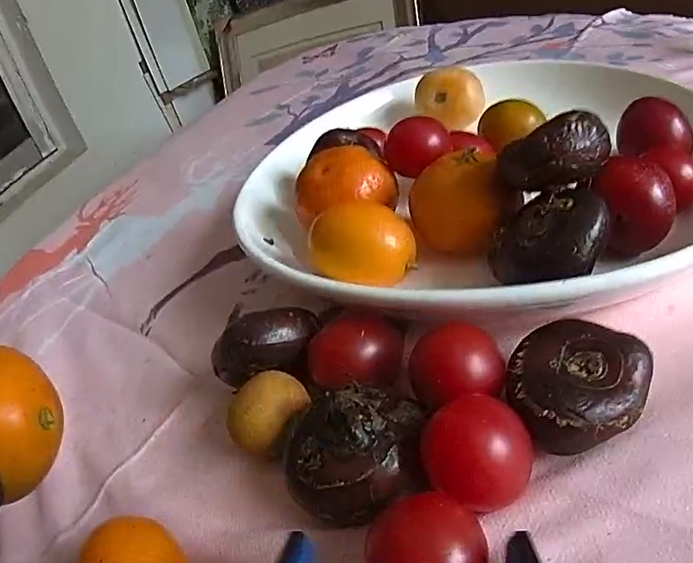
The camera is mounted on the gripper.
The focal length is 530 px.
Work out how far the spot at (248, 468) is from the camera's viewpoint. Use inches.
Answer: Looks like 6.6 inches.
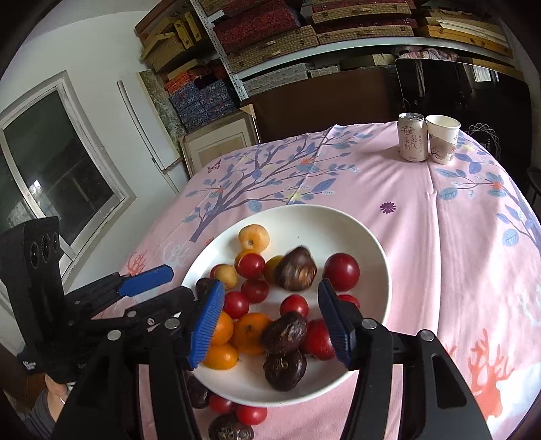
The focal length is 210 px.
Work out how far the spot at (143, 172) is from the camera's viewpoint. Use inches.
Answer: Looks like 48.2 inches.
